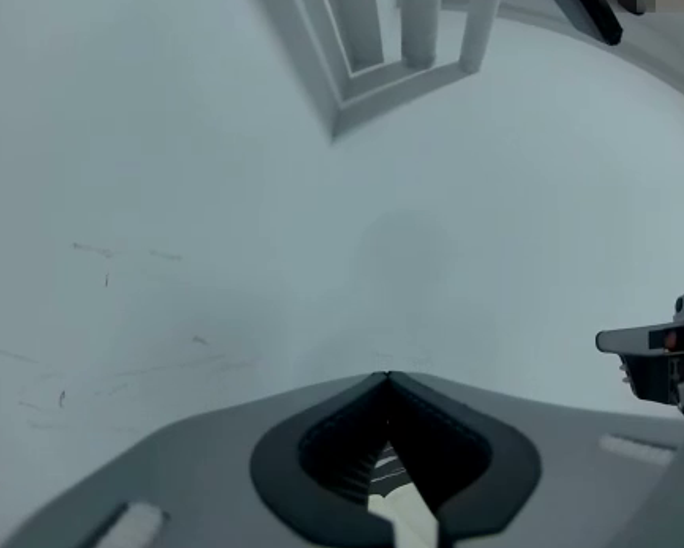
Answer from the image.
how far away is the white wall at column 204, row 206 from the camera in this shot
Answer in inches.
15.2 in

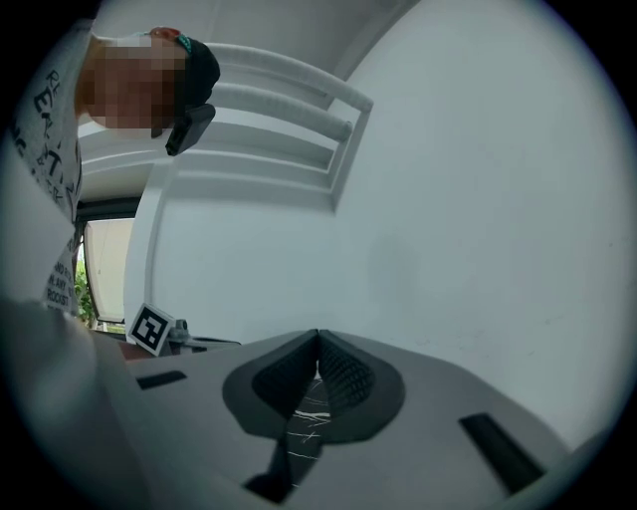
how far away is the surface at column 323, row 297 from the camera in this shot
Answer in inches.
29.8 in

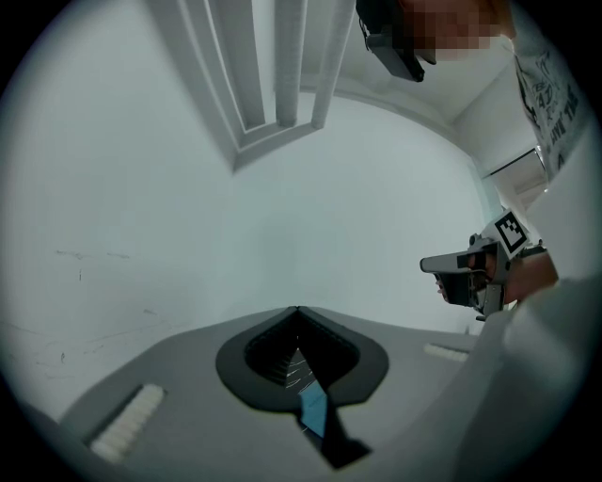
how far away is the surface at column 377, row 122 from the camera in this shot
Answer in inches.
36.1 in

